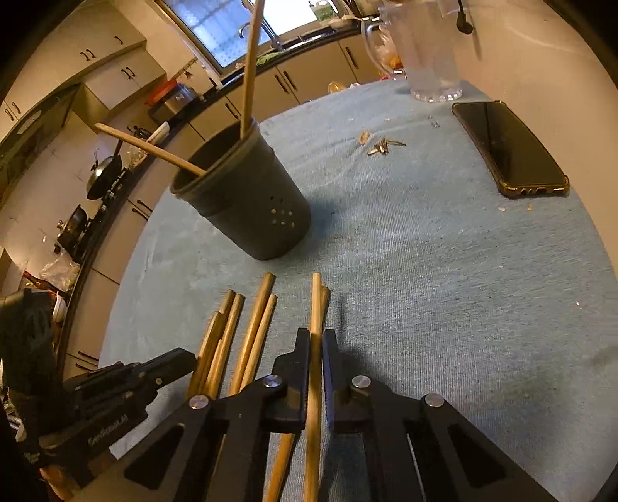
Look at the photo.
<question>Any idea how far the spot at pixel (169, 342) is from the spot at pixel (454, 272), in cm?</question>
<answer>27.2 centimeters</answer>
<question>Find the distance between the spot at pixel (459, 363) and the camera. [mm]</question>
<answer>106 millimeters</answer>
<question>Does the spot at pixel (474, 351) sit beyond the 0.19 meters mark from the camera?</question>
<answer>no</answer>
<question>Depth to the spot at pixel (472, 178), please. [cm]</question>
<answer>15.3 centimeters</answer>
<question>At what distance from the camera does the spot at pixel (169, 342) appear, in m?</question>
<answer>0.217 meters</answer>
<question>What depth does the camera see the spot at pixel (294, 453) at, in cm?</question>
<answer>11.8 centimeters</answer>
